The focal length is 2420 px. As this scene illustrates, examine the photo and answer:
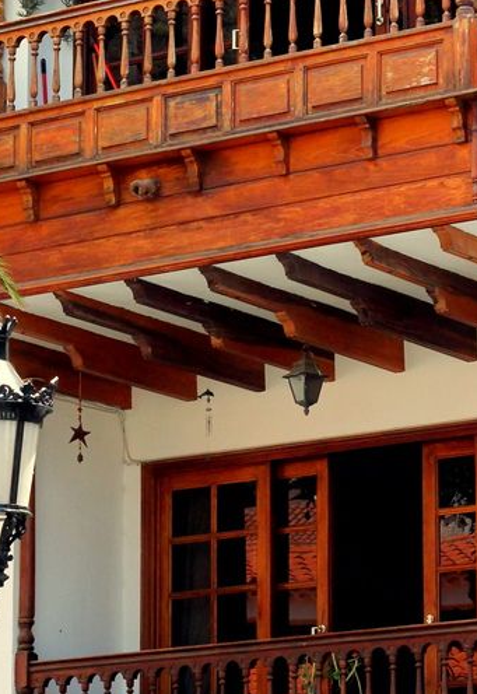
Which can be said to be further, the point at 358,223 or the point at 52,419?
the point at 52,419

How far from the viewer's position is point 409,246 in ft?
42.1

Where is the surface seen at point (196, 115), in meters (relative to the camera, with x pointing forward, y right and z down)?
(12.94, -0.22, -1.24)

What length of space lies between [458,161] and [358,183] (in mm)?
580

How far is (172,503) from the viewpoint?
1569cm

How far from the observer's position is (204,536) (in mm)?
15438

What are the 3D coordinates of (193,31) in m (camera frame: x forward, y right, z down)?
(12.89, -0.24, -1.69)

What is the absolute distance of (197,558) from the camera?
15.5 meters

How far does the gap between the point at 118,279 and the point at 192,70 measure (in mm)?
1207

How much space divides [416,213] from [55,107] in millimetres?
2371

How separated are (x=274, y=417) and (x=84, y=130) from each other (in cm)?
270

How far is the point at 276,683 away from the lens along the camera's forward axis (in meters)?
15.2

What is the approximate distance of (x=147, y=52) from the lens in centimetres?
1317

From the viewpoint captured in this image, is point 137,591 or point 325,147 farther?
point 137,591

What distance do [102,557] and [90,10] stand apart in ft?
12.4

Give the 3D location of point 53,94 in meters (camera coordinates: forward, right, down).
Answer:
(14.42, -1.11, -1.51)

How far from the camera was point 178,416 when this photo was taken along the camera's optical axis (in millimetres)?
15592

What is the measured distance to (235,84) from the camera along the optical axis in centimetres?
1285

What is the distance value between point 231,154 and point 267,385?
2.70 meters

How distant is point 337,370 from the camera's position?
49.2 ft

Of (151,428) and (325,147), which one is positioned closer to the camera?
(325,147)
